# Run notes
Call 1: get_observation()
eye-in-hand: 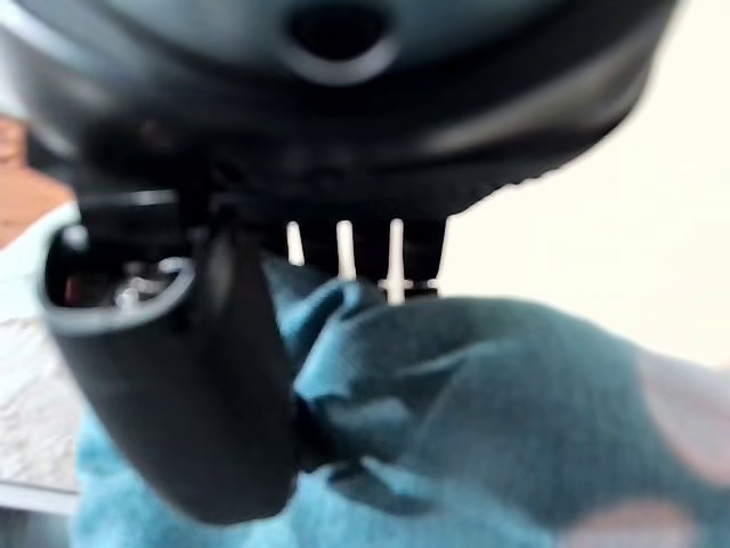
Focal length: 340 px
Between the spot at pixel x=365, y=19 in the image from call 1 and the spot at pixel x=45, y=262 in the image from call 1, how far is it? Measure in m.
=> 0.067
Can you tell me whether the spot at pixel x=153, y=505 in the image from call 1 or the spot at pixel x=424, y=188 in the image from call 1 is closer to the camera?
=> spot at pixel x=424, y=188 in the image from call 1
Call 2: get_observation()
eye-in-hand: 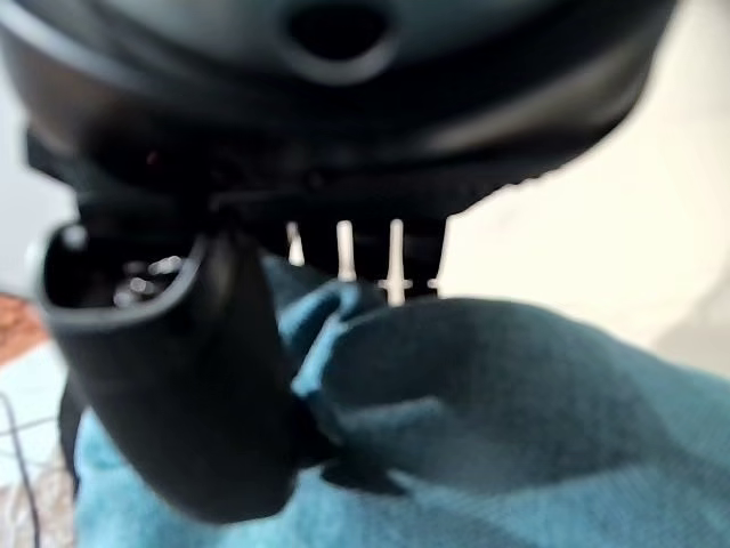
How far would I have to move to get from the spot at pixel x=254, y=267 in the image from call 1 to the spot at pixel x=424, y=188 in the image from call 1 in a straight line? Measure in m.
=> 0.039
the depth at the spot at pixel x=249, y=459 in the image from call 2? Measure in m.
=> 0.081
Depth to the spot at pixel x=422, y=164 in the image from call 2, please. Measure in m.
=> 0.064
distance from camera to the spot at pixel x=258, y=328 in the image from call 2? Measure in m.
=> 0.076
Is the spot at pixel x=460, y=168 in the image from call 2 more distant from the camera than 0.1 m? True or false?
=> false
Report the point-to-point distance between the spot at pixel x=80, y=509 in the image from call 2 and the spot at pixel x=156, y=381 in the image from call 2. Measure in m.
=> 0.115
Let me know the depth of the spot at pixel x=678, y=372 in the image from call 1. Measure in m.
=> 0.113
